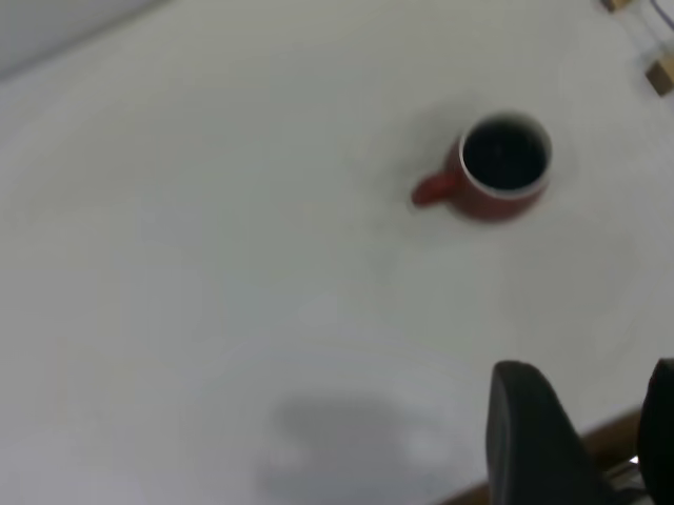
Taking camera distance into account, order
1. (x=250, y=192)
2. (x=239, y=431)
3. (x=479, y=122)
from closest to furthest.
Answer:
(x=479, y=122), (x=239, y=431), (x=250, y=192)

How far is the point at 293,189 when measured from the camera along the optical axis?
663 mm

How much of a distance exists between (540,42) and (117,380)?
55.0 cm

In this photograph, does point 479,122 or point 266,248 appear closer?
point 479,122

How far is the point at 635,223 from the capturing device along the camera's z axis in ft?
2.065

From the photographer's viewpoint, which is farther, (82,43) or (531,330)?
(82,43)

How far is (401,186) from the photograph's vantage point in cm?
65.5

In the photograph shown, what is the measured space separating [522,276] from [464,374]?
111 millimetres

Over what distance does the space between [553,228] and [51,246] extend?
1.664 ft

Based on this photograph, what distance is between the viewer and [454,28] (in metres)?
0.689

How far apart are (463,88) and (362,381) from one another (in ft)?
1.045

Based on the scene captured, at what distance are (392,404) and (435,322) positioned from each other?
8.8cm

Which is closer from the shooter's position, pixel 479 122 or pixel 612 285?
pixel 479 122

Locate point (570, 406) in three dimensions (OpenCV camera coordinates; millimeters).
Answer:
(208, 135, 598)

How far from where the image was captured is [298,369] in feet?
2.039

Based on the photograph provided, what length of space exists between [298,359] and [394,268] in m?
0.129

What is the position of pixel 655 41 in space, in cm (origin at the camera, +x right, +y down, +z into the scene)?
(32.0, -22.6, 67.0)

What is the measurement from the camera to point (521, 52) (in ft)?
2.223

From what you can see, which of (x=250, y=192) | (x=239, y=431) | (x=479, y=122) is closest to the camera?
(x=479, y=122)

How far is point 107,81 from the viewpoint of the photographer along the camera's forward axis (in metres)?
0.706

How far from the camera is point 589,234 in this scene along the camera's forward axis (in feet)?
2.068

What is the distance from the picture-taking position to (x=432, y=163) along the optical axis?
661 mm

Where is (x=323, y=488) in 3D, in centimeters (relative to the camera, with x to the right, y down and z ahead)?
(-1.9, 21.0, 59.6)
